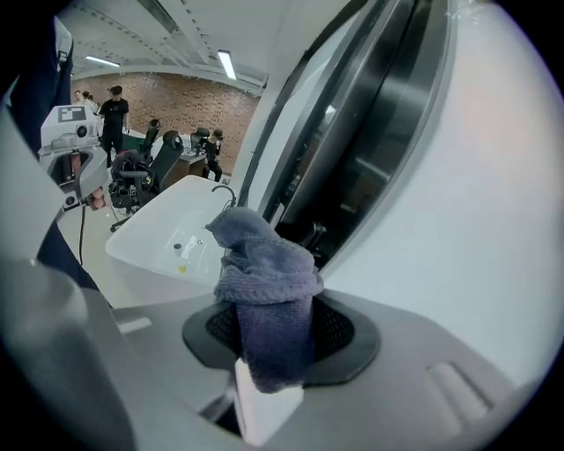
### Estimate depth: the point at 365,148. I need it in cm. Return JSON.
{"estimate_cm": 11.8}

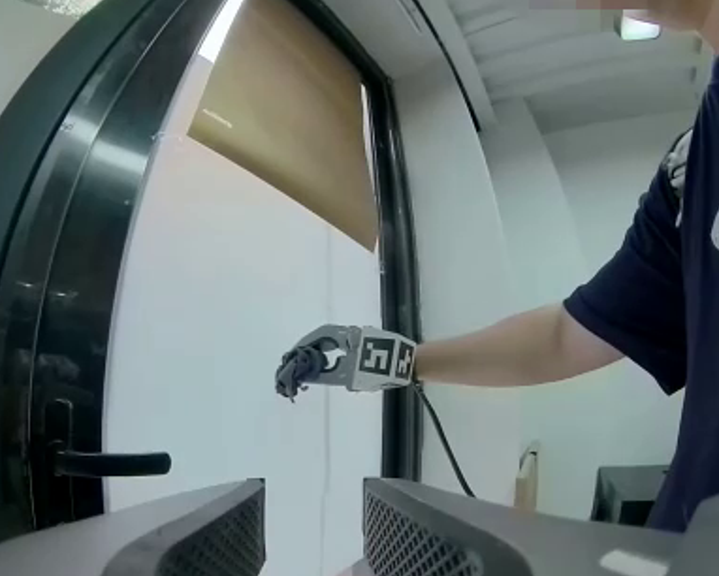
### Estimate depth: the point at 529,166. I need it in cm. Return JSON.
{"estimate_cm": 136.4}

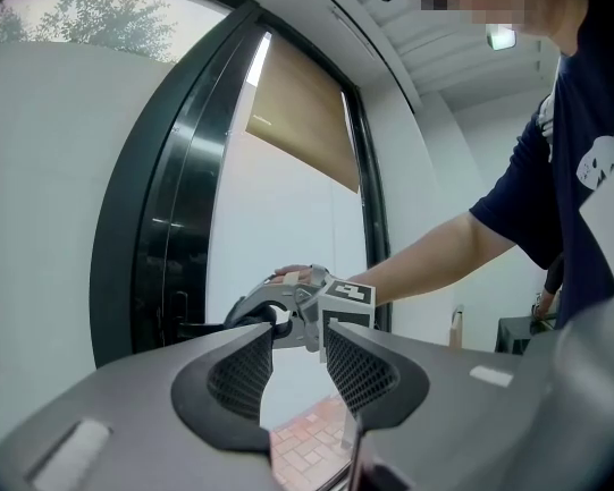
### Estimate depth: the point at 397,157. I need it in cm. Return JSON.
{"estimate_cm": 82.9}

